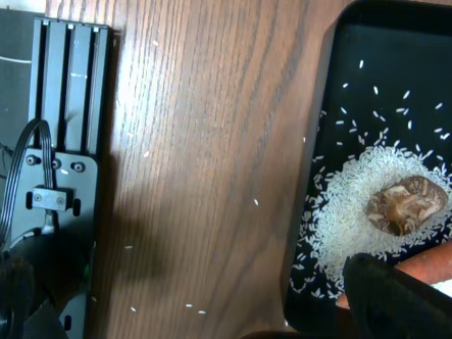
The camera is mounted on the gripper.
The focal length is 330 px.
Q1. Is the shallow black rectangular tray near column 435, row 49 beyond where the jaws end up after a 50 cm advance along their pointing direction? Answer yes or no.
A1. no

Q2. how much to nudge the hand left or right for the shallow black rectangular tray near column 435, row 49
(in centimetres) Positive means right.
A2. 20.4

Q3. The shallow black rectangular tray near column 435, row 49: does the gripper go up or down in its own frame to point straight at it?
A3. up

